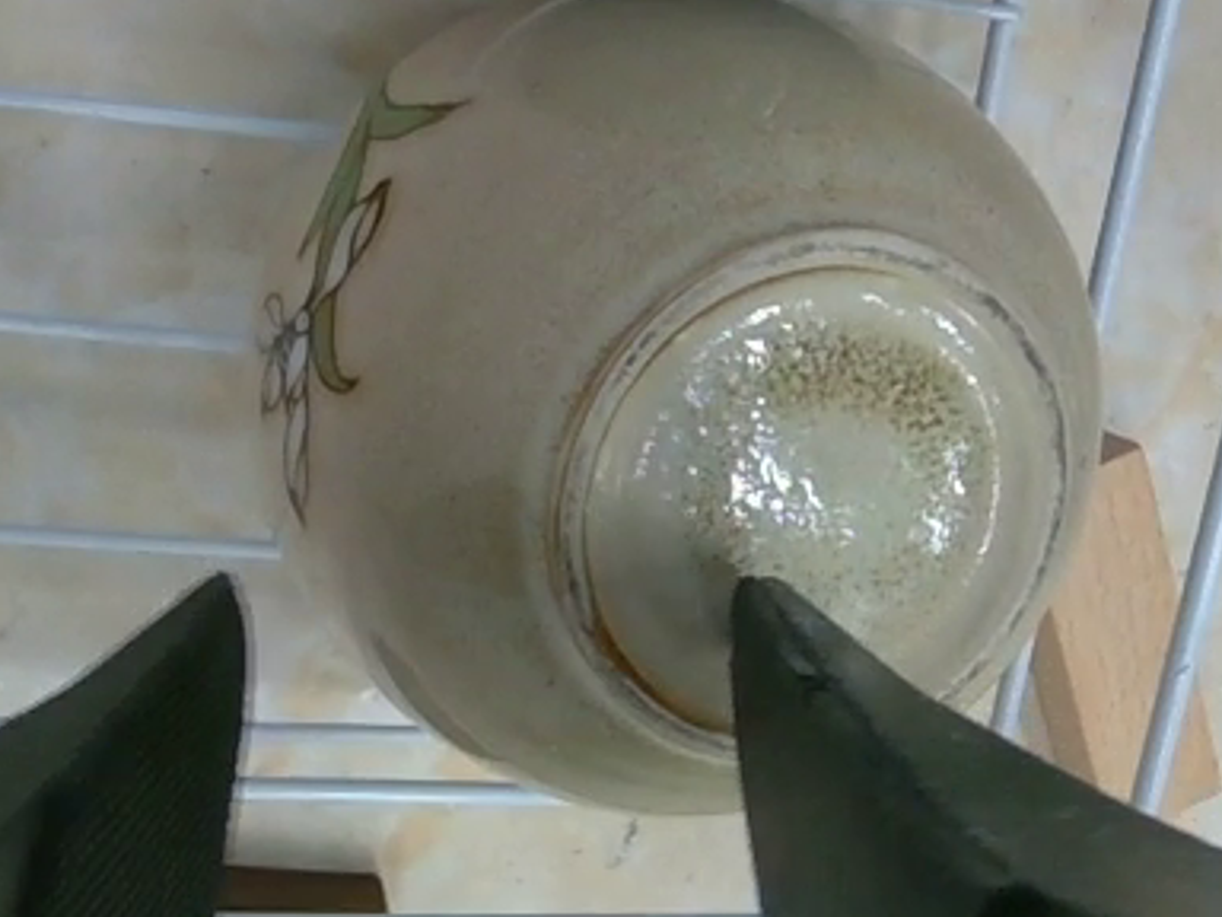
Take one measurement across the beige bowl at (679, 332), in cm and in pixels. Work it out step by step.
Real size ≈ 9.4 cm
Opposite edges: (504, 770), (836, 29)
Apparent size = √((836 − 504)² + (770 − 29)²) = 812 px
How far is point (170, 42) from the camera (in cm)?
20.9
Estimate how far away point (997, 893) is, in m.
0.073
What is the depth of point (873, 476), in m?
0.149
